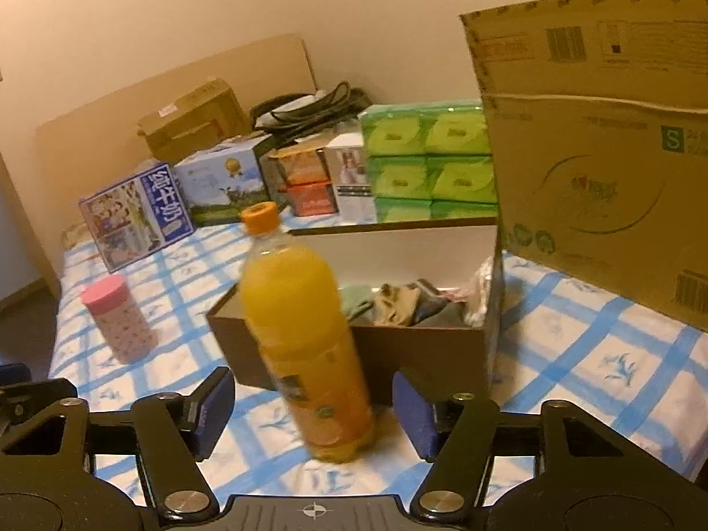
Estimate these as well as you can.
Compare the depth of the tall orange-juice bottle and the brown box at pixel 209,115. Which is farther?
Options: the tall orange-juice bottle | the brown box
the brown box
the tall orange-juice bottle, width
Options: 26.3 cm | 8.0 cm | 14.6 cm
8.0 cm
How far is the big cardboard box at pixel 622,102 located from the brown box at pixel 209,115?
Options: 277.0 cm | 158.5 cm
158.5 cm
